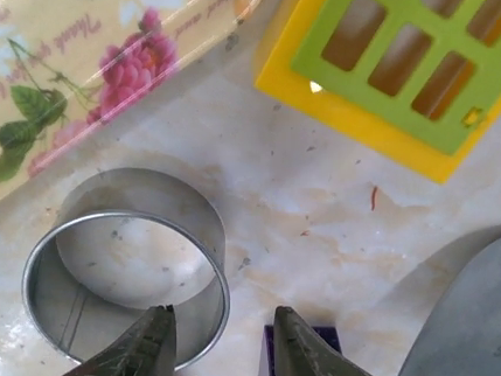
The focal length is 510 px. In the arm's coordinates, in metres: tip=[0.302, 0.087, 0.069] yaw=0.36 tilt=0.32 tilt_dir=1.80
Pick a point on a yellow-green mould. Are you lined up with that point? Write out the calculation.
Yellow-green mould: at (429, 51)
Where the gripper would land: (218, 252)
Offset right in the image ≈ 0.053 m
Offset up in the image ≈ 0.072 m
Image right, in the arm's axes = (cos(yaw), sin(yaw)) = (cos(0.36), sin(0.36)) = (0.936, 0.352)
Image up, in the arm's axes = (-sin(yaw), cos(yaw)) = (-0.352, 0.936)
Move = offset right × image right + offset up × image up = 0.053 × (0.936, 0.352) + 0.072 × (-0.352, 0.936) = (0.024, 0.086) m
Goal = tip + move = (0.302, 0.087) + (0.024, 0.086) = (0.326, 0.173) m
Distance to move = √(0.024² + 0.086²) = 0.089 m
Lined up (within 0.02 m)? 0.089 ≥ 0.02, so no
